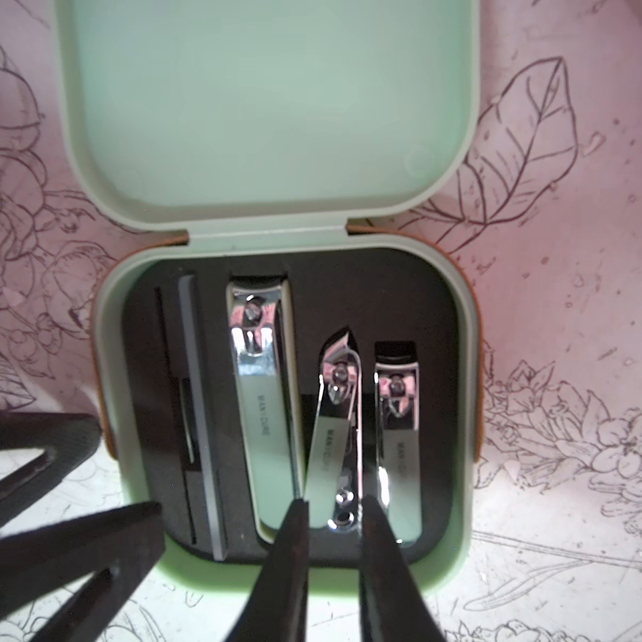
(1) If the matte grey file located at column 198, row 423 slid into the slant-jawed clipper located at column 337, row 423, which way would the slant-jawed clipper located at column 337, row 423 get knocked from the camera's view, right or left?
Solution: Right
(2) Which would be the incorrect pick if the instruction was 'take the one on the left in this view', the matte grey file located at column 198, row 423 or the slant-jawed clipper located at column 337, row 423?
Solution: The slant-jawed clipper
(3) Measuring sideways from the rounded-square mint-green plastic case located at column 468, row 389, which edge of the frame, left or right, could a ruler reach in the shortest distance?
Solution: Right
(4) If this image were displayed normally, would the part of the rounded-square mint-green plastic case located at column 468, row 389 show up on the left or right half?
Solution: Right
